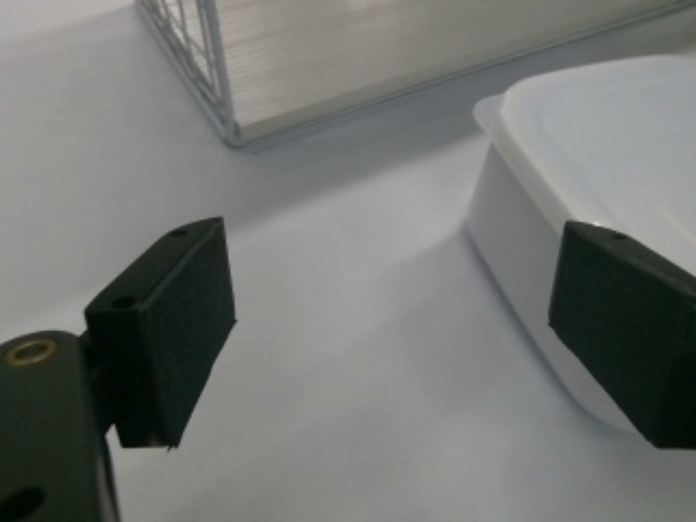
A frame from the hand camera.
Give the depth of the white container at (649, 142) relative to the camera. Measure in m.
0.17

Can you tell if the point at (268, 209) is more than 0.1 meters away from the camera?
Yes

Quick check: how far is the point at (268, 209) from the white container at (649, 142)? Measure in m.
0.15

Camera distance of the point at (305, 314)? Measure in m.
0.19

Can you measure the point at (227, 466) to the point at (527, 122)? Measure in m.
0.15

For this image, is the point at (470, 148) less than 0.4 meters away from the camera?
Yes

